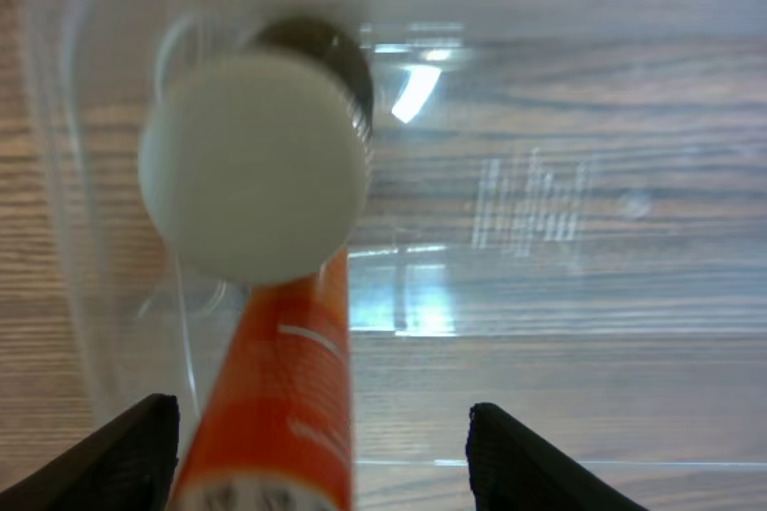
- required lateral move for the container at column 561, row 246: right
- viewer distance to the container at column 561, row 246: 7.1 inches
